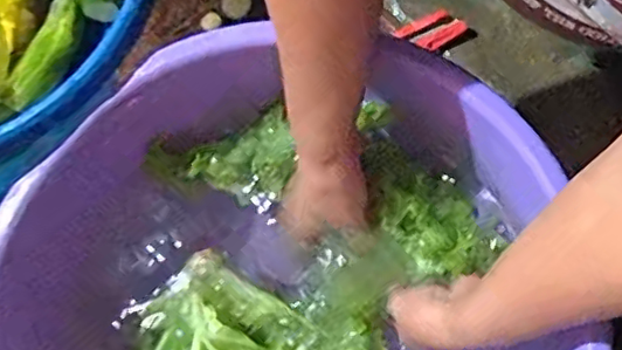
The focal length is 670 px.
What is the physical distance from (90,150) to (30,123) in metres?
0.049

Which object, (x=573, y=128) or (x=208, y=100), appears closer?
(x=208, y=100)

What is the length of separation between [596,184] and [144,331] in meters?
0.371

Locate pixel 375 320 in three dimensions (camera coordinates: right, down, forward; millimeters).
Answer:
(53, 115, 531)

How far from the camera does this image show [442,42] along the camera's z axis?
64.5 centimetres

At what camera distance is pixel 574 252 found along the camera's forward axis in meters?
0.342

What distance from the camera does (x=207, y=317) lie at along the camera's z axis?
52.5 cm

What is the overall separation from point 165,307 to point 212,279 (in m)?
0.042

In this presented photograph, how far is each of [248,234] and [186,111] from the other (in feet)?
0.407

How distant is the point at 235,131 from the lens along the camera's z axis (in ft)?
1.905

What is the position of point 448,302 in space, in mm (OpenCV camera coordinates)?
(99, 91, 471)

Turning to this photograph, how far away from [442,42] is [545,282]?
1.111 ft

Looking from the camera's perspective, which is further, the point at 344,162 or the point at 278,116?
the point at 278,116

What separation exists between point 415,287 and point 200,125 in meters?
0.218

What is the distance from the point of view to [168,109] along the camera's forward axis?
54.3 centimetres

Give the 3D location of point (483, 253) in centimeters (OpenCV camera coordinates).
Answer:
(13.9, 6.3, 52.3)

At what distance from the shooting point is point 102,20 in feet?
1.834

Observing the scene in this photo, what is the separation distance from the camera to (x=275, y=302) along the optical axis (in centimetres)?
54.7

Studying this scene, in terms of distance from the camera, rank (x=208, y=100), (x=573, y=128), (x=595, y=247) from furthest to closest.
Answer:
(x=573, y=128)
(x=208, y=100)
(x=595, y=247)

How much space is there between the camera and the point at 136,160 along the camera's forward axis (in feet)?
1.833

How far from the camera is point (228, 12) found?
0.709m

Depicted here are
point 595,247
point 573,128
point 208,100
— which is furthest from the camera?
point 573,128

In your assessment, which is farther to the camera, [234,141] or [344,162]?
[234,141]
